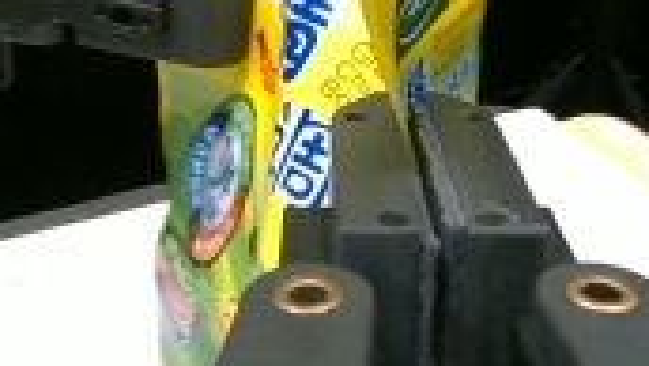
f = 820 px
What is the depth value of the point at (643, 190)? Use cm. 44.1 cm
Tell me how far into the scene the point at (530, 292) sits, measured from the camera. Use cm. 7.9 cm
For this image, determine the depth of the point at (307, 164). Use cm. 14.1 cm
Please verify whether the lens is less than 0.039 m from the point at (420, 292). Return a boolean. false
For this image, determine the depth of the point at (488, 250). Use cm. 7.8 cm
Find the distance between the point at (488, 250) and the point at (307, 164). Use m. 0.066 m
